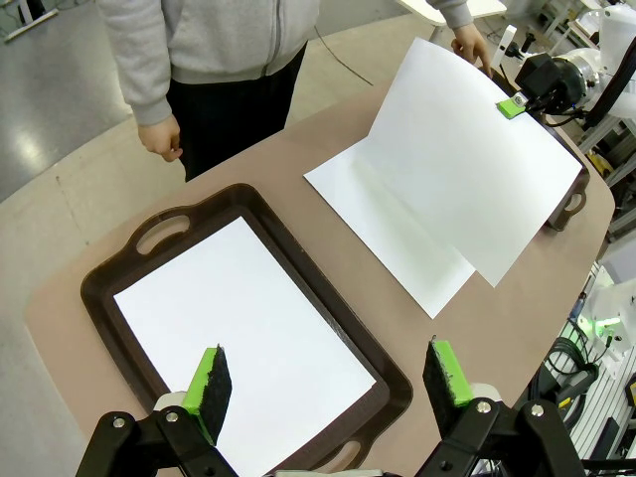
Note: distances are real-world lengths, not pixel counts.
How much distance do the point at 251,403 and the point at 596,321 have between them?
2.779 ft

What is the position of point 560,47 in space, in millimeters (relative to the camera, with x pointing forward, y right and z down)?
(2898, 2693, -2151)

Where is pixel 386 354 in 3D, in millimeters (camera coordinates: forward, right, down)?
(445, 89, 147)

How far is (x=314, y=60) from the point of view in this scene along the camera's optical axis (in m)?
1.995

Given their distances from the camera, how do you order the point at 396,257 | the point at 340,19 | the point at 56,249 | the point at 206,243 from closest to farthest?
the point at 206,243
the point at 396,257
the point at 56,249
the point at 340,19

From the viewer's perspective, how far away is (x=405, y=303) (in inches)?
19.97

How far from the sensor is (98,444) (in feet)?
0.242

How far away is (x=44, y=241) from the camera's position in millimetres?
1235

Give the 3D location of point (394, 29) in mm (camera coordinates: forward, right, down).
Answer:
(2308, 566, -1577)

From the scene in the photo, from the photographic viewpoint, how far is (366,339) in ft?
1.495

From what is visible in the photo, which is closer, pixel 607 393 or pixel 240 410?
pixel 240 410

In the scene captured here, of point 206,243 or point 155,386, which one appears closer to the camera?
point 155,386

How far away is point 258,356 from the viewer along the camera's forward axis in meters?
0.436

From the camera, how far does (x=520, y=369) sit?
501mm

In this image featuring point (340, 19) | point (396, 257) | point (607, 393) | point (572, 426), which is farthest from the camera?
point (340, 19)

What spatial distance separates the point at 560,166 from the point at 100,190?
5.348ft

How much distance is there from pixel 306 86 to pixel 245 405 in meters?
1.826

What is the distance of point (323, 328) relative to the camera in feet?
1.530

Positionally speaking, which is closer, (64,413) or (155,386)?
(155,386)

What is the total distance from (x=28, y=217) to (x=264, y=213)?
4.787 feet

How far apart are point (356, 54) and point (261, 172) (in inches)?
75.28

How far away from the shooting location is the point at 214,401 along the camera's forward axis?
11.3cm

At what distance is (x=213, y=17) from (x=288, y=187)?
294 mm
